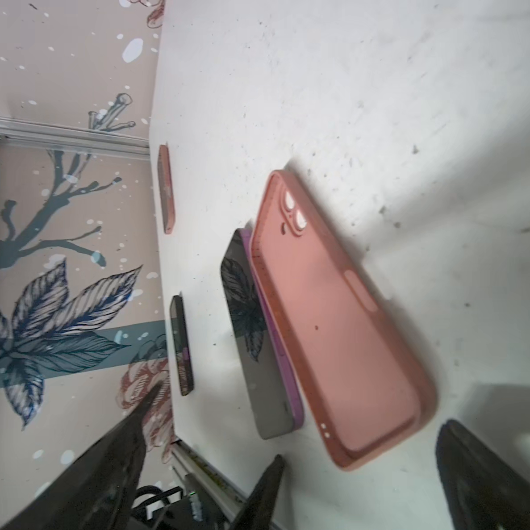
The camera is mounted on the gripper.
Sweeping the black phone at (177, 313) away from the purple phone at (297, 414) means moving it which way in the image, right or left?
left

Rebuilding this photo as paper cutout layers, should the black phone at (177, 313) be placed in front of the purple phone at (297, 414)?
no

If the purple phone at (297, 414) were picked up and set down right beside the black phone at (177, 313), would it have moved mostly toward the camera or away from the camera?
away from the camera

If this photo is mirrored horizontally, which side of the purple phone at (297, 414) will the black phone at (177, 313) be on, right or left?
right

